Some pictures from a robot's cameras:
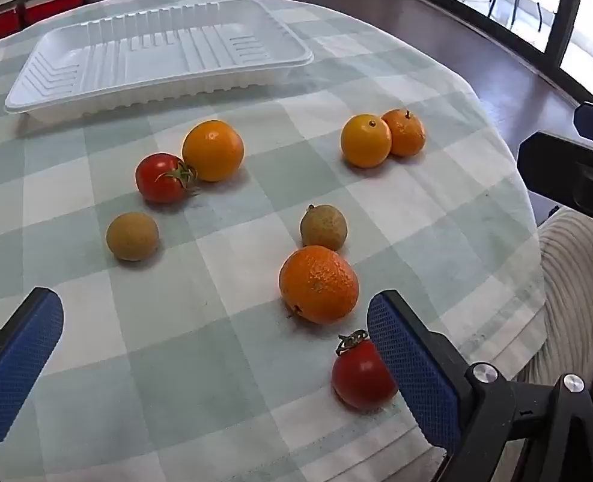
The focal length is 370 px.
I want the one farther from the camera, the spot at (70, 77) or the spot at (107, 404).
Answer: the spot at (70, 77)
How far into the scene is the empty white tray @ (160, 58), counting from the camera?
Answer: 36 centimeters
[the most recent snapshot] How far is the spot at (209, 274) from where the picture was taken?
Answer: 21 centimeters
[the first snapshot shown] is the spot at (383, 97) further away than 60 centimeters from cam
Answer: no
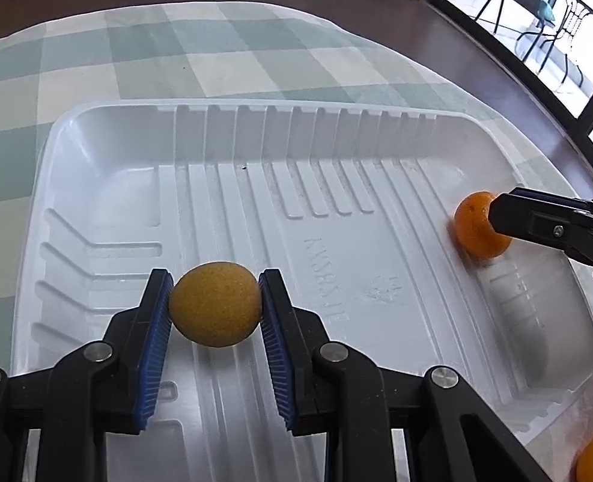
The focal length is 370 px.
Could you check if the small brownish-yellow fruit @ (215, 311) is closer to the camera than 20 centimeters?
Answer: yes
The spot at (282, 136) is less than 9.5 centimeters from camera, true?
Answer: no
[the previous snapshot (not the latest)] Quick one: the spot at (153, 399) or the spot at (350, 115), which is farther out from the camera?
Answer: the spot at (350, 115)
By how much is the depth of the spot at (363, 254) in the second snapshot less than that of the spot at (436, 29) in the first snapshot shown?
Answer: 167 centimeters
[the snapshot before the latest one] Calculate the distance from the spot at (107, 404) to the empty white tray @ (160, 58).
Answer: 36 centimeters
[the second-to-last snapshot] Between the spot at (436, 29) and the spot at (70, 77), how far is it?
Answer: 219 centimeters
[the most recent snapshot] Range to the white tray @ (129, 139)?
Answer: 17 centimeters
